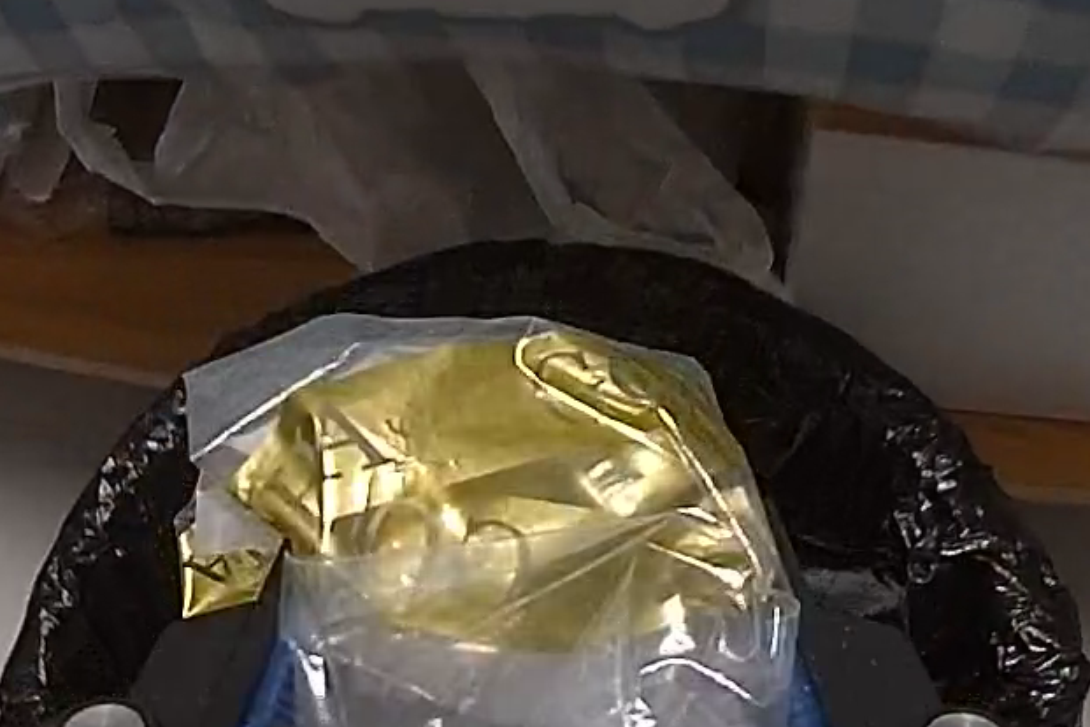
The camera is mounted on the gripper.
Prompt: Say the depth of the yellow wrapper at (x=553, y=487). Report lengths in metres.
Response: about 0.094 metres

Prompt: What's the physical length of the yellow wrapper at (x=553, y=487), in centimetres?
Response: about 4.4 centimetres

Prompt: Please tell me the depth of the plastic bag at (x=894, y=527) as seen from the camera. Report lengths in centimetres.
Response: about 27.1 centimetres

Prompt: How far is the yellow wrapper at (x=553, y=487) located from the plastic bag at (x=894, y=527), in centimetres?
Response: about 20.5 centimetres

